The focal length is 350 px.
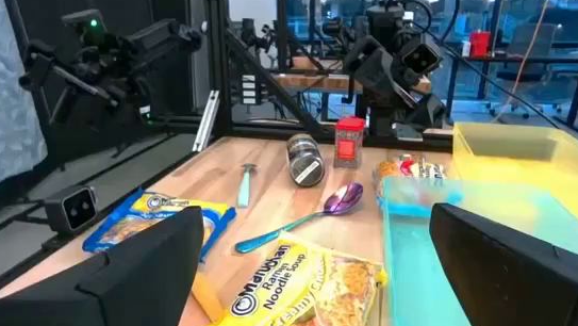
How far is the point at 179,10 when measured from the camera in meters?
3.122

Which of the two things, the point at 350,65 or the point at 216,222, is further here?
the point at 350,65

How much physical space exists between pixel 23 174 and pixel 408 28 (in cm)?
271.0

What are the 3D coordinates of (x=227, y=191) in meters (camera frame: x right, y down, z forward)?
(-0.096, 0.044, 0.543)

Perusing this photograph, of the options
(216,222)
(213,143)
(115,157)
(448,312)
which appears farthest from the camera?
(115,157)

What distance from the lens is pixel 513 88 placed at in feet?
11.864

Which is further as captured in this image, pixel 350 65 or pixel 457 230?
pixel 350 65

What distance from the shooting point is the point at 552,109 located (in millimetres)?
3675

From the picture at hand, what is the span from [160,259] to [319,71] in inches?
71.84

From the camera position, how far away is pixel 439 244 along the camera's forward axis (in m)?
0.103

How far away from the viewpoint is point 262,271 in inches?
12.08

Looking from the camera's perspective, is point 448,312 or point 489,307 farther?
point 448,312

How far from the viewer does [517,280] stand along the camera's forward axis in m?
0.072

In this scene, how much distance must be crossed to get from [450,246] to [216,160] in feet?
1.983

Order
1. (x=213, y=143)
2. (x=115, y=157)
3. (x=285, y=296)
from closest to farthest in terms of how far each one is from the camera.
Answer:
(x=285, y=296)
(x=213, y=143)
(x=115, y=157)

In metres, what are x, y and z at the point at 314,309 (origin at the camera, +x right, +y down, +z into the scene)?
(0.020, 0.113, 0.266)

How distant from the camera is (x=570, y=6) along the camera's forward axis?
3506 millimetres

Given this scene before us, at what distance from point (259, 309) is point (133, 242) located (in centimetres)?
21.4

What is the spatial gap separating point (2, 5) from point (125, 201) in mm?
2321

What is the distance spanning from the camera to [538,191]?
389 mm

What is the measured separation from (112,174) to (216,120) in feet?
7.422

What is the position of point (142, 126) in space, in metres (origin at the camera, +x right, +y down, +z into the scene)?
(-0.367, -0.092, 0.872)

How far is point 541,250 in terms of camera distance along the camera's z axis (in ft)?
0.238
